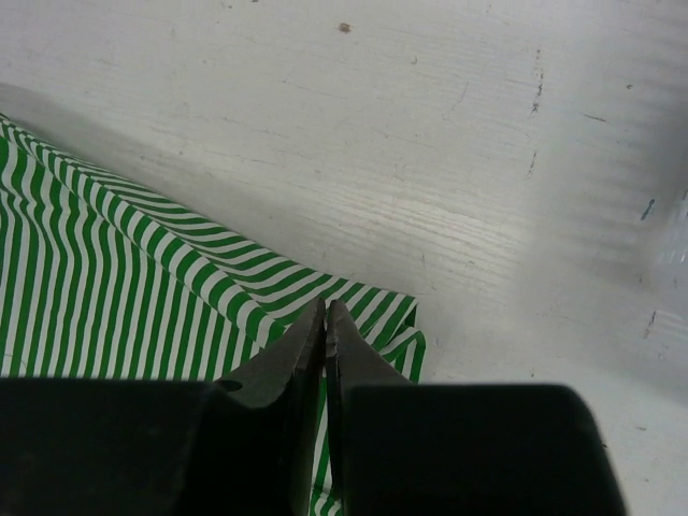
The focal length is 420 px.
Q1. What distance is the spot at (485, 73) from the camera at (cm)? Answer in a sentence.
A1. It's roughly 22.5 centimeters from the lens.

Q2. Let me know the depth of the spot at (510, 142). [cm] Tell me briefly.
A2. Around 22.4 centimeters.

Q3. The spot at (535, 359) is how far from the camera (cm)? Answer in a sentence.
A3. It's 22.5 centimeters away.

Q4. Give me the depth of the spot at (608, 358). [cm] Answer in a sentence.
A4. Its depth is about 22.0 centimeters.

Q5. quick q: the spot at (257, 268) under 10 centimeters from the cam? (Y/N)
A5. N

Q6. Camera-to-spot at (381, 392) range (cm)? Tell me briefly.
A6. Roughly 3.3 centimeters.

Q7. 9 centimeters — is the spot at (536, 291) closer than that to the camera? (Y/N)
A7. N

